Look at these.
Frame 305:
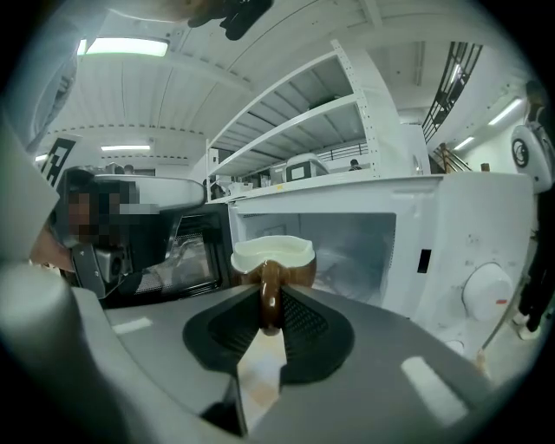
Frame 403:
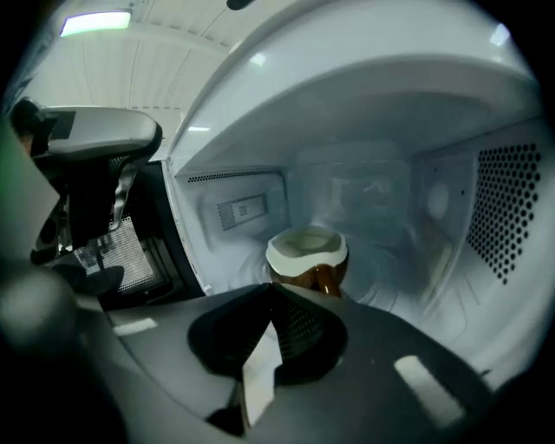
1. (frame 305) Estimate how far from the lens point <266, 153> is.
About 125.3 centimeters.
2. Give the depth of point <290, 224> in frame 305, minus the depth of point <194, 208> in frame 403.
27.5 centimeters.
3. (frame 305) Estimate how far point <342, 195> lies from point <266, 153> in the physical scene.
About 131.4 centimeters.
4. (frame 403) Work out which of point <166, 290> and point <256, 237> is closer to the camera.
Point <166, 290>.
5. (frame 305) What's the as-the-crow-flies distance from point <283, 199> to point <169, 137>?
About 387.7 centimeters.
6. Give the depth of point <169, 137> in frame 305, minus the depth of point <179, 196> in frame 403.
217.6 centimeters.
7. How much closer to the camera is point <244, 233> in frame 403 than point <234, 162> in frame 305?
111.2 centimeters.
